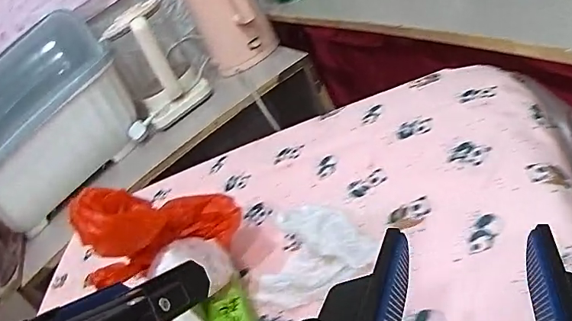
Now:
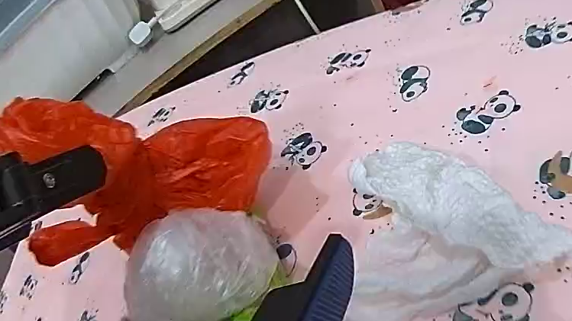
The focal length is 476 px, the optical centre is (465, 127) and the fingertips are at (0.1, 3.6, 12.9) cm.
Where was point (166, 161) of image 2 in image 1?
[177, 224]
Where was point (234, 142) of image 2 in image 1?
[218, 211]
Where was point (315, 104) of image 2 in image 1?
[266, 184]
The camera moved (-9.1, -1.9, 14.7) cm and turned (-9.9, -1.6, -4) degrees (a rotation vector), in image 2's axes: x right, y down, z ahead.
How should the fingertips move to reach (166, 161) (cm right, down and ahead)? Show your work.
Match in image 1: (177, 224)
Lens distortion: too large to triangulate
Depth ≈ 20.0 cm
Right of the camera ≈ -14.8 cm
Down from the camera ≈ 1.7 cm
Offset = (right, down, depth) - fingertips = (-14.8, 1.7, 20.0) - (0.1, 3.6, 12.9) = (-14.9, -1.9, 7.1) cm
Between the fingers? no
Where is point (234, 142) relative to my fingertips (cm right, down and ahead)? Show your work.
Match in image 1: (218, 211)
Lens distortion: too large to triangulate
Depth ≈ 22.4 cm
Right of the camera ≈ -11.9 cm
Down from the camera ≈ 0.8 cm
Offset = (right, down, depth) - fingertips = (-11.9, 0.8, 22.4) - (0.1, 3.6, 12.9) = (-12.0, -2.8, 9.5) cm
Between the fingers? no
